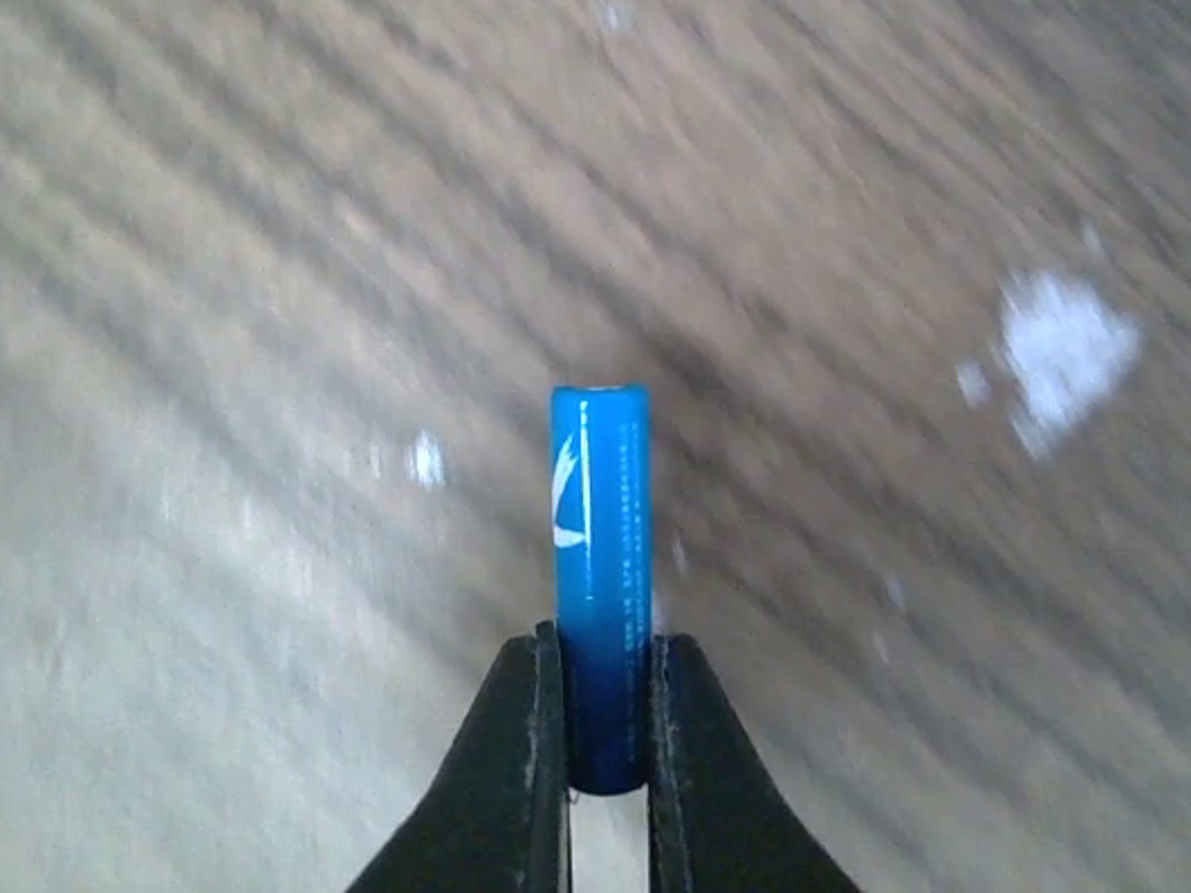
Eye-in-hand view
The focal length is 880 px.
> Work out how far the blue battery is from the camera's viewpoint. Measure in inches.
3.5 inches
> What's the physical length of the blue battery in inches?
1.7 inches
